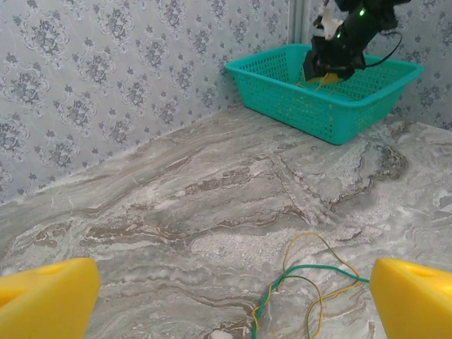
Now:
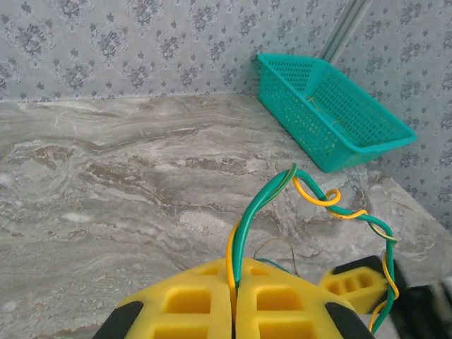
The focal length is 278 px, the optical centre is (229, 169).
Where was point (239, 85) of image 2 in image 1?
[222, 102]
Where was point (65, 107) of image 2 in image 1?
[59, 186]
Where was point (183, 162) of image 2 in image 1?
[182, 193]
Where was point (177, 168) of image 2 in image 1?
[178, 200]
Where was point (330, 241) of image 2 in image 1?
[371, 212]
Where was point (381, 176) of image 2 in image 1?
[404, 124]
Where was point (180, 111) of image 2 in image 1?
[169, 147]
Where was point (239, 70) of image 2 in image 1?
[215, 88]
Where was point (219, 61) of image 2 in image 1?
[190, 87]
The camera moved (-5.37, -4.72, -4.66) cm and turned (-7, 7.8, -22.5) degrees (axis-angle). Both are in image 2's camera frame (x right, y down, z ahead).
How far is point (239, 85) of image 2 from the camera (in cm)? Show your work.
Match in image 1: (222, 102)
Lens distortion: small
With the camera's turn undone = (222, 102) rotated by (7, -7.8, 22.5) degrees = (218, 60)
Shift in y = 60 − 85 = -25 px
Pixels from centre = 60 − 169 = -109 px
Depth = (focal length × move down − pixels from centre × move ahead) ÷ shift = (278 × (-4.72) − (-109) × (-4.66)) ÷ (-25) = (-1312.16 − 507.94) ÷ (-25) = -1820.1 ÷ (-25) = 72.8 cm
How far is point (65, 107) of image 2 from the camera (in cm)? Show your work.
Match in image 1: (59, 186)
Lens distortion: small
With the camera's turn undone = (59, 186) rotated by (7, -7.8, 22.5) degrees = (14, 71)
Shift in x = 14 − 65 = -51 px
Pixels from centre = 14 − 229 = -215 px
Depth = (focal length × move right − pixels from centre × move ahead) ÷ shift = (278 × (-5.37) − (-215) × (-4.66)) ÷ (-51) = (-1492.86 − 1001.9) ÷ (-51) = -2494.76 ÷ (-51) = 48.9 cm
